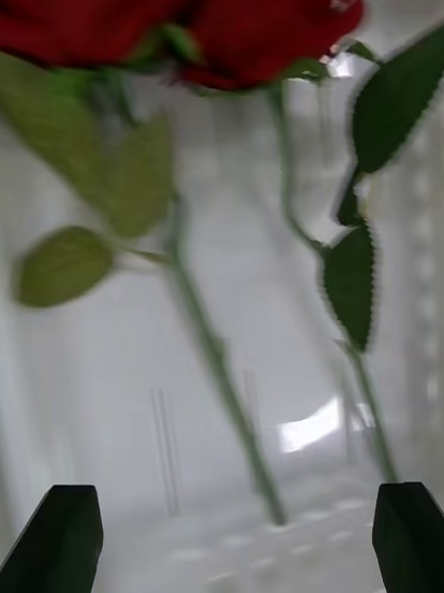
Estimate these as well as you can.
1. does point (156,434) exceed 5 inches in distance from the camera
Yep.
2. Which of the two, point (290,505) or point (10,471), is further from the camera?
Point (290,505).
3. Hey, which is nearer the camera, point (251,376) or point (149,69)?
Point (149,69).
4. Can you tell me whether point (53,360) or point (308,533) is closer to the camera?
Point (53,360).
